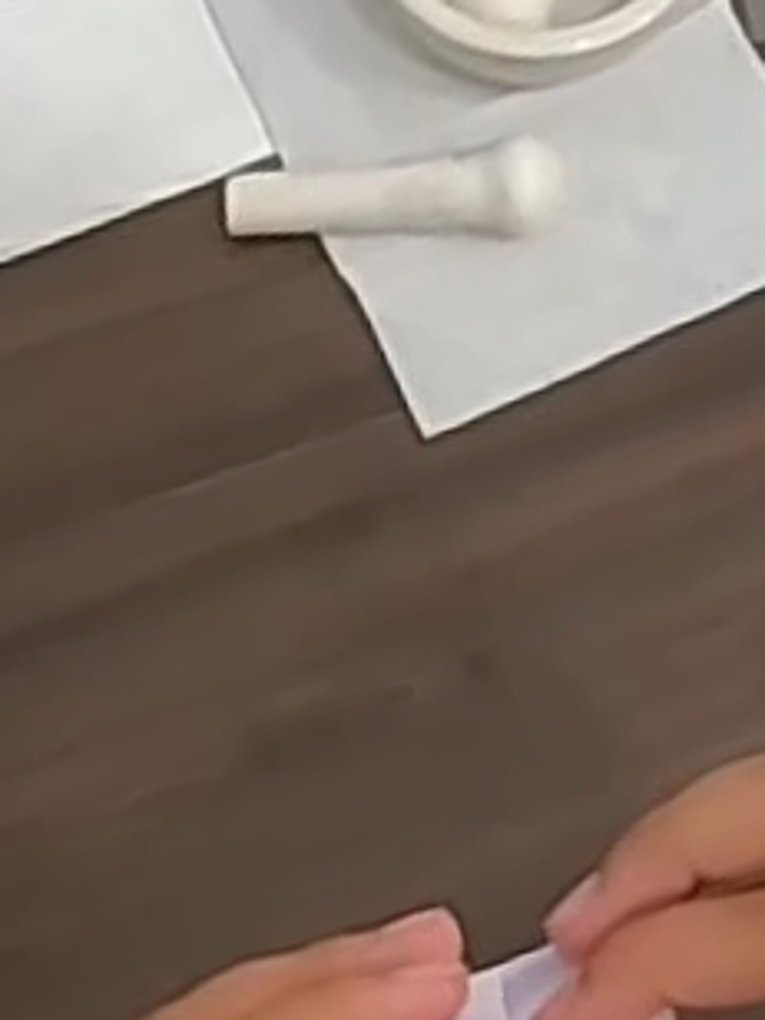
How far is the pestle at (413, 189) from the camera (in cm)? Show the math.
Opposite edges: (224, 226), (563, 181)
Actual size: about 9.7 cm
Apparent size = sqrt((563 - 224)^2 + (226 - 181)^2) = 342 px
Focal length: about 2090 px
Distance from the camera = focal length * actual size / apparent size = 2090 * 9.7 / 342 = 59.3 cm
